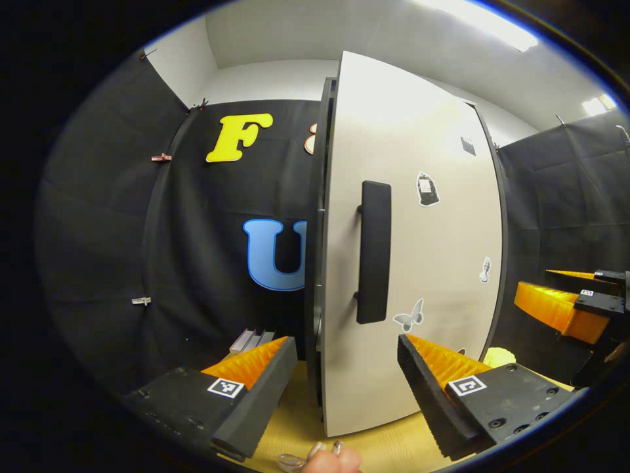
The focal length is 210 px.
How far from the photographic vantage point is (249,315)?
2.499 feet

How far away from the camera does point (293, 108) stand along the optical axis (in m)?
0.872

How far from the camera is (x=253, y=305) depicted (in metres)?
0.765

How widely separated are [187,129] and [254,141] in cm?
47.1

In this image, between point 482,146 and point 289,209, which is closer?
point 482,146

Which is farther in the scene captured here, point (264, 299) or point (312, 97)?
point (312, 97)

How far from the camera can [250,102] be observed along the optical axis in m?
0.874

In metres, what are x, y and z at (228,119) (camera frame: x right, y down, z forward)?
(-0.463, -0.664, 0.852)

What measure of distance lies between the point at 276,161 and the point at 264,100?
18.58 inches

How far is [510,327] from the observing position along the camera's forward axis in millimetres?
693

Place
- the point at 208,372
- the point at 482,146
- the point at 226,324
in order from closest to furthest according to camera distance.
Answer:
the point at 208,372 < the point at 482,146 < the point at 226,324

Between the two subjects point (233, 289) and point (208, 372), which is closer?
point (208, 372)

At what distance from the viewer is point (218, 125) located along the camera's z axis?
2.794ft

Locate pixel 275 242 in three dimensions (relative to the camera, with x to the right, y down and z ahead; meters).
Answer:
(-0.149, 0.026, 0.788)

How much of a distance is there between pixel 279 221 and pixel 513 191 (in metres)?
1.404

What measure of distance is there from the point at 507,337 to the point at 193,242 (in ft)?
5.646

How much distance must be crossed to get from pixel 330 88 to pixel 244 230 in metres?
0.631

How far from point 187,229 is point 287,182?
1.608 feet

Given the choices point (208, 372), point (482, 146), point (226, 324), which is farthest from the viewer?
point (226, 324)

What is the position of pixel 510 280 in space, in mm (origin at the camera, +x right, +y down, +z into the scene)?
(1123, 297, 802)

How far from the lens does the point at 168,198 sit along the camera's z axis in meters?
0.801

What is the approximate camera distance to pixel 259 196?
2.652ft

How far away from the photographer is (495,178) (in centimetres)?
28.1
